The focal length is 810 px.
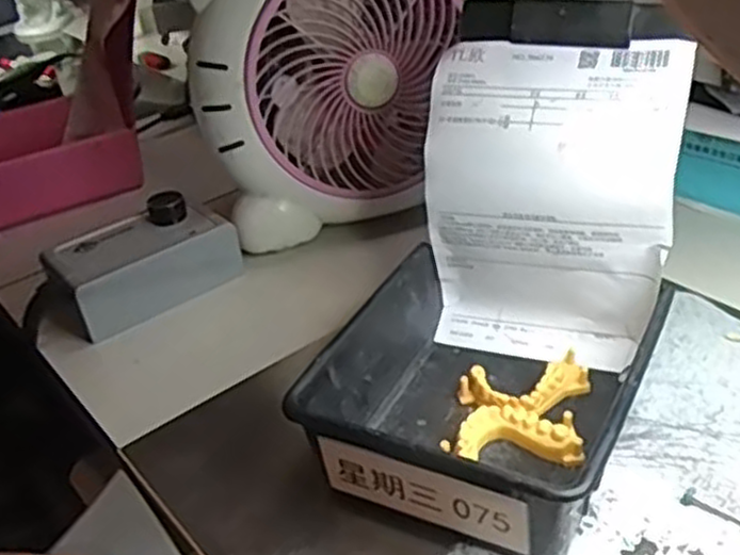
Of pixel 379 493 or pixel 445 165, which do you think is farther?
pixel 445 165

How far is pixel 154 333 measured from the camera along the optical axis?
24.03 inches

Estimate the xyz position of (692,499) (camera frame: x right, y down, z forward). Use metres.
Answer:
(0.166, 0.114, 0.408)

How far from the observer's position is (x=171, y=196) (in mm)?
633

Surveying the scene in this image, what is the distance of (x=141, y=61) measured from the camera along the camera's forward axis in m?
1.16

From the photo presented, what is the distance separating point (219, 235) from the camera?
24.72 inches

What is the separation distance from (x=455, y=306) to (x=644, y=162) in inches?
6.58

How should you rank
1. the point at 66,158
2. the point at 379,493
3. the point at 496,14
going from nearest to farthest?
the point at 379,493 < the point at 496,14 < the point at 66,158

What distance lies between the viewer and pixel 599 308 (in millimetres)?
493

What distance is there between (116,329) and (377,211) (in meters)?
0.23

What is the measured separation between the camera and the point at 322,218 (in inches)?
26.56

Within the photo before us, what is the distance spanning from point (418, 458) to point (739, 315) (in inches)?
11.37

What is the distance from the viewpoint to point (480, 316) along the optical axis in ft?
1.78

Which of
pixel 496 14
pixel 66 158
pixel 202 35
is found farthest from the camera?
pixel 66 158

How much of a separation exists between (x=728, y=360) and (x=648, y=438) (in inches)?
3.67

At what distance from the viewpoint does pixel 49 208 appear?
77.6 cm

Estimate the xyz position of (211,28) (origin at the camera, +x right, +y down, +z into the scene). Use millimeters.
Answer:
(-117, -184, 602)

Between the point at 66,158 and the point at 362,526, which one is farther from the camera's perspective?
the point at 66,158

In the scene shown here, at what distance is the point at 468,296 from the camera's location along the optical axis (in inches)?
21.37

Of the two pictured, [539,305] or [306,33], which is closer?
[539,305]

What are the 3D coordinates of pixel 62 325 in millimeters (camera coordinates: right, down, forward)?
(-218, 34, 577)

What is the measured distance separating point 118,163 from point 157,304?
23.4 centimetres
